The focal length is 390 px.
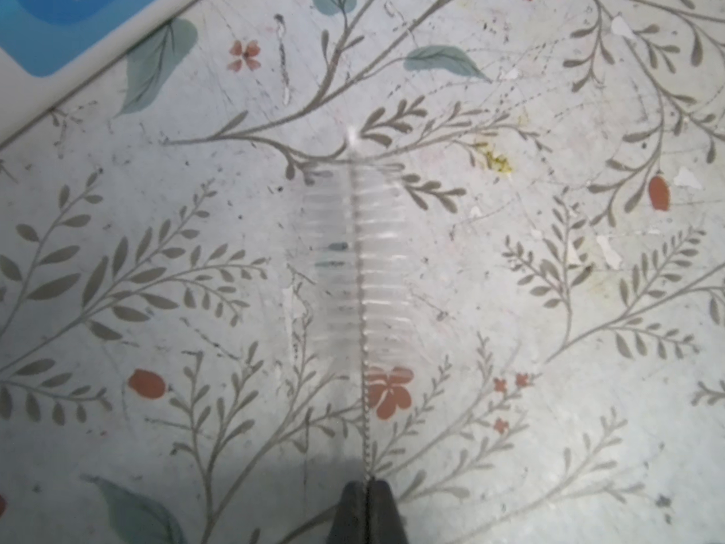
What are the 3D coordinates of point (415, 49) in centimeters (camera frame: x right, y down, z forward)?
(1.7, -6.6, 12.4)

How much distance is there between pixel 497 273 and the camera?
112 mm

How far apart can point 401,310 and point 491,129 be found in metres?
0.06

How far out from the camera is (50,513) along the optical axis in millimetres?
92

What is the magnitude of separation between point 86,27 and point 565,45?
14.0 cm

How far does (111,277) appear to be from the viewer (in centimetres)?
10.4

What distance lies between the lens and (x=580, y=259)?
4.50 inches

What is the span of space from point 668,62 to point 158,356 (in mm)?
181

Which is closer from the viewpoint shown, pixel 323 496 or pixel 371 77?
pixel 323 496

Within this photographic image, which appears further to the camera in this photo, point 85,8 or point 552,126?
point 552,126

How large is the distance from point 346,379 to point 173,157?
0.251ft

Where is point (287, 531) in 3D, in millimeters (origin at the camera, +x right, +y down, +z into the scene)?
(-19, 61, 95)

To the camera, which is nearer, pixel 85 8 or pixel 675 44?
pixel 85 8

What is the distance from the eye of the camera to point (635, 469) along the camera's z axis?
0.340ft

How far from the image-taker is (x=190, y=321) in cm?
10.3

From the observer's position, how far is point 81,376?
0.10m

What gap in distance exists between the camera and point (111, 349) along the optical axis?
101mm

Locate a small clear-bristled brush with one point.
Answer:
[359,261]
